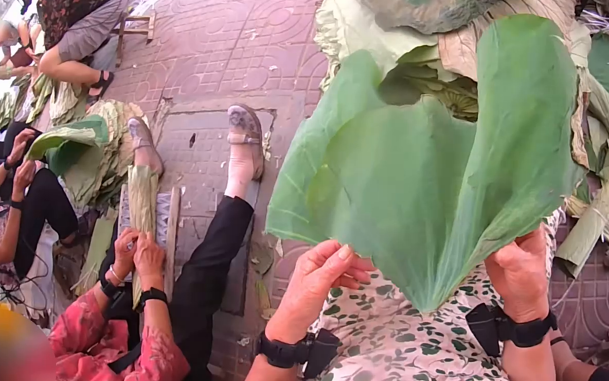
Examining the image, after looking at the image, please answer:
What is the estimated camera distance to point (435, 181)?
35.1cm

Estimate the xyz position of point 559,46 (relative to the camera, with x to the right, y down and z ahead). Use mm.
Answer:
(213, -133, 191)

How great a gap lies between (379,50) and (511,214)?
40.0 cm

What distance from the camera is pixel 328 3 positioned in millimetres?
633

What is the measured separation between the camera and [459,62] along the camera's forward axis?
1.435 feet

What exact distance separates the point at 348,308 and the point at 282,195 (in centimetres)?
19.0

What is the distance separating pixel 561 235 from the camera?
0.63 m

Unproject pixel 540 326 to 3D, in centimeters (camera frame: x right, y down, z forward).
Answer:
(24.1, 15.1, 24.7)

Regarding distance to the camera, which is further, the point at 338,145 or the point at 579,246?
the point at 579,246

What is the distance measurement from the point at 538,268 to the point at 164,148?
1188 millimetres

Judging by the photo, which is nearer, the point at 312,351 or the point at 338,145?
the point at 312,351

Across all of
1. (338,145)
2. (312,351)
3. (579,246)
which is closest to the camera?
(312,351)

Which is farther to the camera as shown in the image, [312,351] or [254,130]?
[254,130]

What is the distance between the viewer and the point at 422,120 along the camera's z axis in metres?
0.39

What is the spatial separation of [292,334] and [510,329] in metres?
0.25

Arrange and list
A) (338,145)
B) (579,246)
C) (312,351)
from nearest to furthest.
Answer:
(312,351)
(338,145)
(579,246)

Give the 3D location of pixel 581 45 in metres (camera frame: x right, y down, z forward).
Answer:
(0.696, -0.407, 0.533)

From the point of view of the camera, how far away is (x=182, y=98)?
3.848 ft

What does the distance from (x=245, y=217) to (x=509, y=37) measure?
0.75 m

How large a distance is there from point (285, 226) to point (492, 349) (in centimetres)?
31.4

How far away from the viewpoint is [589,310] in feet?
1.94

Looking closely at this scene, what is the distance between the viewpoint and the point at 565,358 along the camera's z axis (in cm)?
47.1

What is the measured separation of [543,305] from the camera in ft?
0.81
